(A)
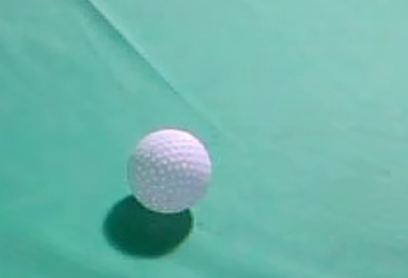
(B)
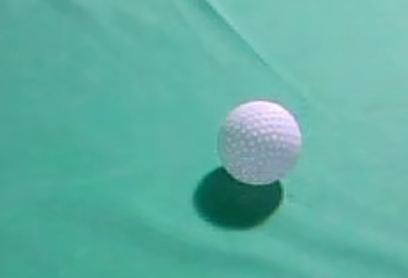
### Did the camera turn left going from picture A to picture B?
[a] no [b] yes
[b] yes

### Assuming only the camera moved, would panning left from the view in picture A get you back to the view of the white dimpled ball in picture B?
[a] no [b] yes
[b] yes

